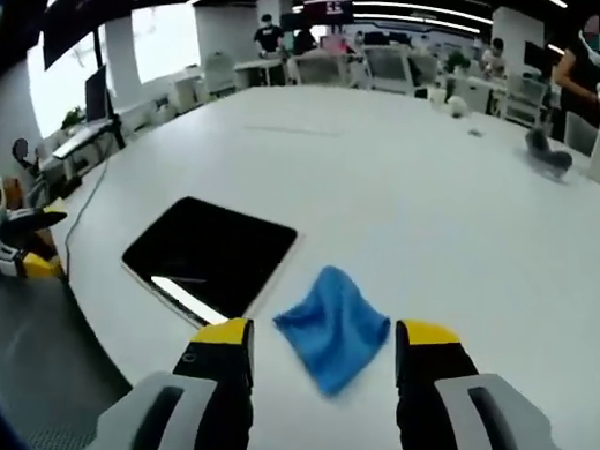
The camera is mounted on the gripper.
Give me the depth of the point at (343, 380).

6.0 in

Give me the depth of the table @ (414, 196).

13.1 in

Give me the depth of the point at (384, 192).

13.6 in

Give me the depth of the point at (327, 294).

8.2 in

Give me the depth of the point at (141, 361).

6.8 in

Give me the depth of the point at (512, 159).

16.7 in

